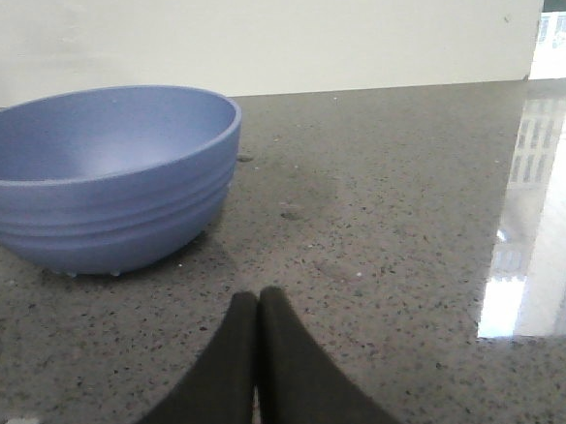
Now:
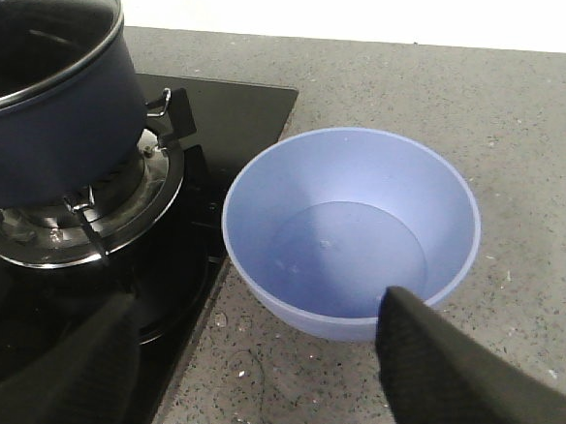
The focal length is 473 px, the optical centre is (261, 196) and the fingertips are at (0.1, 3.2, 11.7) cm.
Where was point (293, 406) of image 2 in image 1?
[40, 367]
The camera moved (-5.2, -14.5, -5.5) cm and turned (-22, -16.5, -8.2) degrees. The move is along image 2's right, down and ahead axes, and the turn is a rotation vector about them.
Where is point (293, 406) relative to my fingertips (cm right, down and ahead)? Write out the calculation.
Match in image 1: (40, 367)
Lens distortion: small
Without the rotation = (40, 367) rotated by (22, 16.5, 8.2) degrees = (190, 152)
Shift in y = 152 - 406 = -254 px
Pixels from centre = 152 - 196 = -44 px
Depth = (focal length * move down - pixels from centre * move ahead) / shift = (473 * (-14.5) - (-44) * (-5.5)) / (-254) = (-6858.5 - 242) / (-254) = -7100.5 / (-254) = 28.0 cm
Right of the camera = (x - centre x) * depth / focal length = (293 - 261) * 28.0 / 473 = 1.9 cm
Down from the camera = (y - centre y) * depth / focal length = (406 - 196) * 28.0 / 473 = 12.4 cm
From the fingertips = (right, down, depth) - fingertips = (1.9, 12.4, 28.0) - (0.1, 3.2, 11.7) = (1.8, 9.2, 16.3) cm
Between the fingers? no
